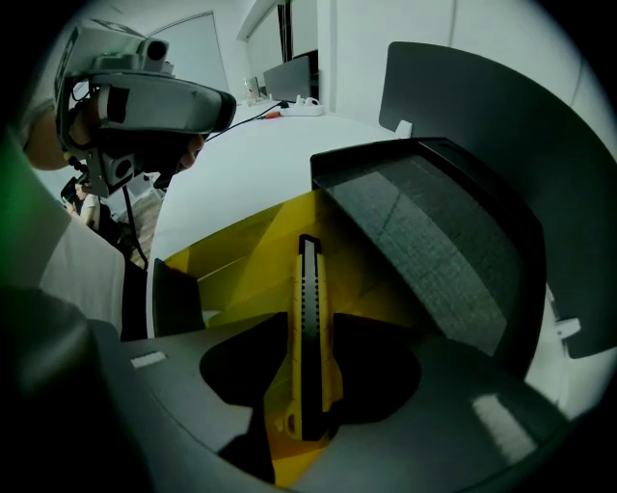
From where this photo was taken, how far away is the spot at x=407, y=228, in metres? about 0.084m
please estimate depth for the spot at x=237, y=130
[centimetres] about 40.7cm
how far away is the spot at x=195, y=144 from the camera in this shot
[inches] about 3.2in
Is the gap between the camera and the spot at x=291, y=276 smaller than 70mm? no
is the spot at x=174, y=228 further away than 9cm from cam yes
